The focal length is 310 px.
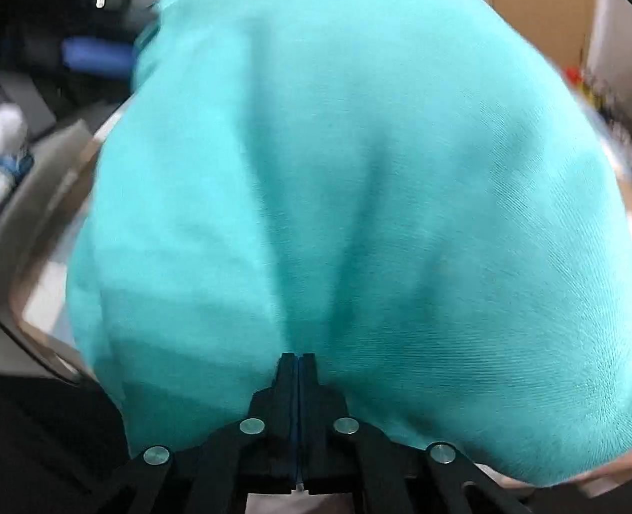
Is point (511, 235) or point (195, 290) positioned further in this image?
point (195, 290)

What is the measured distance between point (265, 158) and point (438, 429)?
0.113 metres

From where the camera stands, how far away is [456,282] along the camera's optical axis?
0.274ft

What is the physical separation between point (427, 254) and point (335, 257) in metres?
0.031

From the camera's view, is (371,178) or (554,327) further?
(371,178)

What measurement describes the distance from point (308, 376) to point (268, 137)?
88mm

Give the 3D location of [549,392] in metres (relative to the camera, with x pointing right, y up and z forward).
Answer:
(0.067, -0.036, 0.063)

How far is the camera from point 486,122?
0.085m

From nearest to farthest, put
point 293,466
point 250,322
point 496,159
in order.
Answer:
point 293,466 < point 496,159 < point 250,322

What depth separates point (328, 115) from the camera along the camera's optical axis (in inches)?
4.22

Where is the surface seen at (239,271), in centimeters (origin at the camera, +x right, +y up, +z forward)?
(-2.7, -0.5, 10.7)

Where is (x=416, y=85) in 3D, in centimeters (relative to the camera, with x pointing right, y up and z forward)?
(3.6, 6.2, 9.5)

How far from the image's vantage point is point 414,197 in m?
0.095

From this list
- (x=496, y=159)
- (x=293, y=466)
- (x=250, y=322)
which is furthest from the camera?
(x=250, y=322)

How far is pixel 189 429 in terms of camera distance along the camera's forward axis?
0.291ft

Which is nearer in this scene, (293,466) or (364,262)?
(293,466)

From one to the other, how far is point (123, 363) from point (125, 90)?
7.424ft

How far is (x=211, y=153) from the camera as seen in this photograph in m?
0.114

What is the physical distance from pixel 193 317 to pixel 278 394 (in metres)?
0.042

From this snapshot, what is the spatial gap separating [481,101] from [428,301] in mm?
72

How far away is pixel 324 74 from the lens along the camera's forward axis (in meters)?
0.107

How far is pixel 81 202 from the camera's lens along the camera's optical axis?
0.765ft

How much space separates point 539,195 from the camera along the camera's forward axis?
0.073 meters
